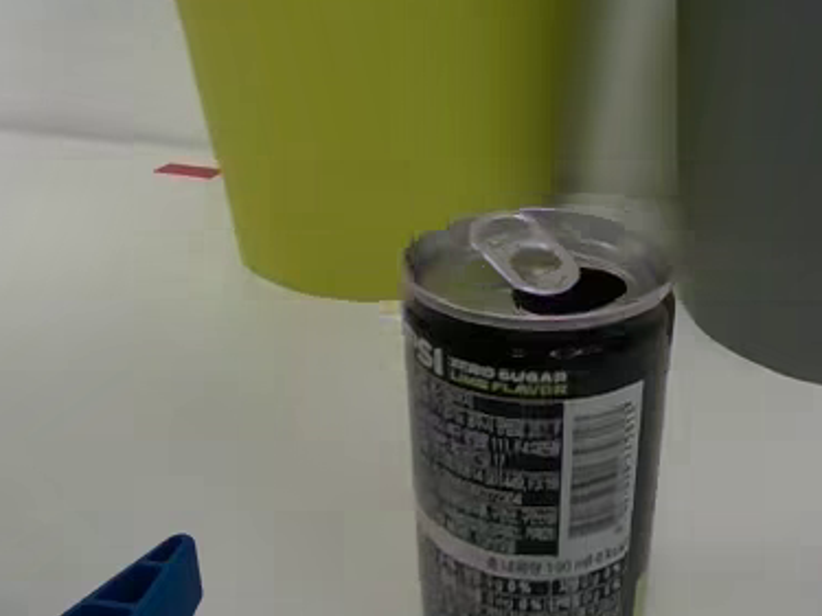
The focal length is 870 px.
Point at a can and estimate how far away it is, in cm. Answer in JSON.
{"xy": [535, 375], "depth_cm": 14.5}
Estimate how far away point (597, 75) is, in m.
0.478
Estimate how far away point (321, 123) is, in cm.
34.2
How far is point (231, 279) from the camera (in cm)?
40.0
